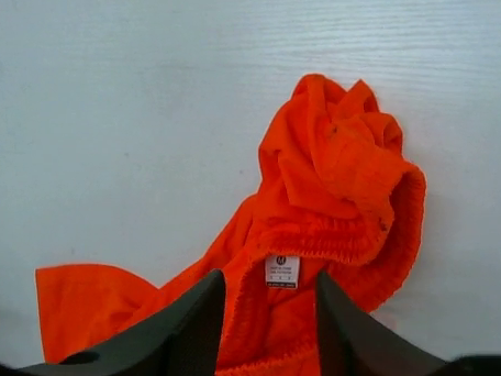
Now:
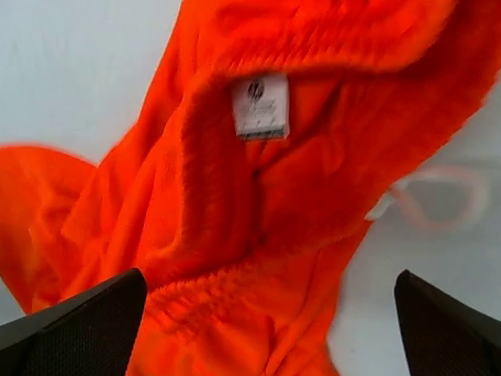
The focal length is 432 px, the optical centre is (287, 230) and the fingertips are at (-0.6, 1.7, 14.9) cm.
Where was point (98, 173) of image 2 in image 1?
[158, 293]
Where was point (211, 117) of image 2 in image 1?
[255, 272]
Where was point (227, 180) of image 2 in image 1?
[255, 309]
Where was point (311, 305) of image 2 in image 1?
out of view
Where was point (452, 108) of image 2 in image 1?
[386, 286]
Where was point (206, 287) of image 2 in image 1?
out of view
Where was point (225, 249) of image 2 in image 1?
[243, 353]
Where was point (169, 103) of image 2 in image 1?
[222, 256]
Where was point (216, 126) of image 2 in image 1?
[256, 275]
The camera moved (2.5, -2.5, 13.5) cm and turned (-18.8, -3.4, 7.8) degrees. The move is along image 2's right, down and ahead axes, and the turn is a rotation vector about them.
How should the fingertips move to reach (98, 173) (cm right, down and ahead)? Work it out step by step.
Same point in image 1: (158, 293)
Lens distortion: small
Without the rotation = (158, 293) rotated by (18.8, 3.4, -7.8) degrees = (185, 166)
Parallax in x = 185 - 98 = 87 px
Pixels from centre = 185 - 287 = -102 px
Depth = (focal length · move right - pixels from centre · move ahead) / parallax = (432 · 2.5 - (-102) · 13.5) / 87 = (1080 - (-1377)) / 87 = 2457 / 87 = 28.2 cm
Right of the camera = (x - centre x) · depth / focal length = (98 - 287) · 28.2 / 432 = -12.3 cm
Down from the camera = (y - centre y) · depth / focal length = (173 - 230) · 28.2 / 432 = -3.7 cm
From the fingertips = (right, down, depth) - fingertips = (-12.3, -3.7, 28.2) - (-0.6, 1.7, 14.9) = (-11.7, -5.4, 13.3) cm
Between the fingers? no
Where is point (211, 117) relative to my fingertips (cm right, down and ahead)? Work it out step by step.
Same point in image 1: (255, 272)
Lens distortion: small
Without the rotation = (255, 272) rotated by (18.8, 3.4, -7.8) degrees = (277, 131)
Parallax in x = 277 - 211 = 66 px
Pixels from centre = 277 - 287 = -10 px
Depth = (focal length · move right - pixels from centre · move ahead) / parallax = (432 · 2.5 - (-10) · 13.5) / 66 = (1080 - (-135)) / 66 = 1215 / 66 = 18.4 cm
Right of the camera = (x - centre x) · depth / focal length = (211 - 287) · 18.4 / 432 = -3.2 cm
Down from the camera = (y - centre y) · depth / focal length = (117 - 230) · 18.4 / 432 = -4.8 cm
From the fingertips = (right, down, depth) - fingertips = (-3.2, -4.8, 18.4) - (-0.6, 1.7, 14.9) = (-2.6, -6.5, 3.5) cm
Between the fingers? no
